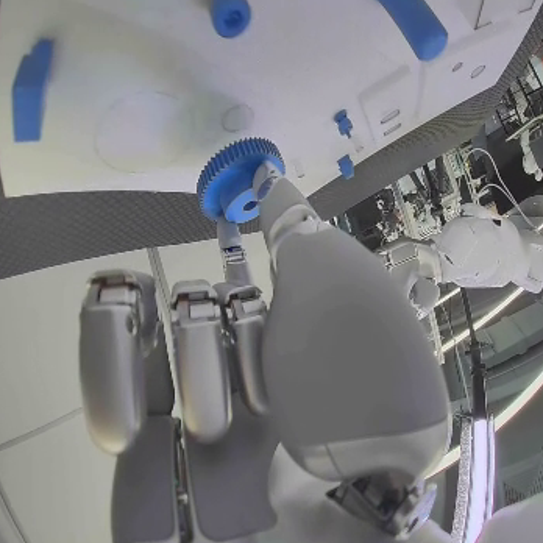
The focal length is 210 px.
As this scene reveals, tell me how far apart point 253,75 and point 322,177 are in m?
0.231

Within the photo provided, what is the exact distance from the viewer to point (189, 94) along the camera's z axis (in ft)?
0.318

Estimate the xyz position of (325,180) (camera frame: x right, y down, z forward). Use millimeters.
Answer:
(89, -123, 332)

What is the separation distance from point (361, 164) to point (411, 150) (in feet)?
0.470

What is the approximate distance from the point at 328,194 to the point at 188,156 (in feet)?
1.119

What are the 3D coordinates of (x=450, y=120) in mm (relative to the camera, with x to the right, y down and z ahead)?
(321, -218, 254)

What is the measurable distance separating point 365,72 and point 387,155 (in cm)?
25.7

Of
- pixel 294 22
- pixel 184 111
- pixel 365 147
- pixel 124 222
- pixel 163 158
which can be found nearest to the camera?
pixel 294 22

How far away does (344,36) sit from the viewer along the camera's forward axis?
0.088 m

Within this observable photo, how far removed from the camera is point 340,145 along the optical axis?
0.760ft

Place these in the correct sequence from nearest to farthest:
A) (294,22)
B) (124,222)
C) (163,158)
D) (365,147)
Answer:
(294,22) → (163,158) → (124,222) → (365,147)

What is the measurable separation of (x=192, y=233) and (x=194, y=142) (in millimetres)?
189

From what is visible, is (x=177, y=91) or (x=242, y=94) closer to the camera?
(x=177, y=91)

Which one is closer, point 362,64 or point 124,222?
point 362,64

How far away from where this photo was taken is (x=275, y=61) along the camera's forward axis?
3.81 inches

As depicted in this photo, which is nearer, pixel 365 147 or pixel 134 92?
pixel 134 92

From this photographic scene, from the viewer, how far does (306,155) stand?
22.7 centimetres

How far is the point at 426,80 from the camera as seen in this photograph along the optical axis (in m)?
0.137

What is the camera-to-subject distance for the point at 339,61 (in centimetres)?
10.8

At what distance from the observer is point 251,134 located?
0.157m

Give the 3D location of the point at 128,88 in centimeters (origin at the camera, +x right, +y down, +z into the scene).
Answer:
(-7.2, -6.9, 7.4)

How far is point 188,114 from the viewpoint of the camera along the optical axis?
110 mm

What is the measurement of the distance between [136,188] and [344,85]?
0.183m
